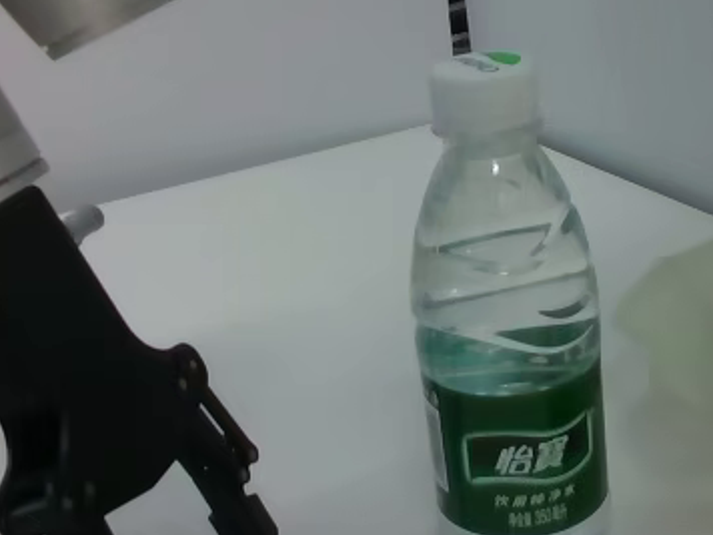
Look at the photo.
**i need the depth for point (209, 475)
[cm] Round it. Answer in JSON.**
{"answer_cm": 42}

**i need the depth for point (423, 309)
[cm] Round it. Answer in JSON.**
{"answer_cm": 37}

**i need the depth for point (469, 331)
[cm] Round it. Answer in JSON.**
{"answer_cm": 36}

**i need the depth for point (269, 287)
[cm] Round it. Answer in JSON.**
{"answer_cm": 69}

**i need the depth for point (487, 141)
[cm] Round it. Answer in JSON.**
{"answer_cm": 35}

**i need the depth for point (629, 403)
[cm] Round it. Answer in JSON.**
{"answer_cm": 51}

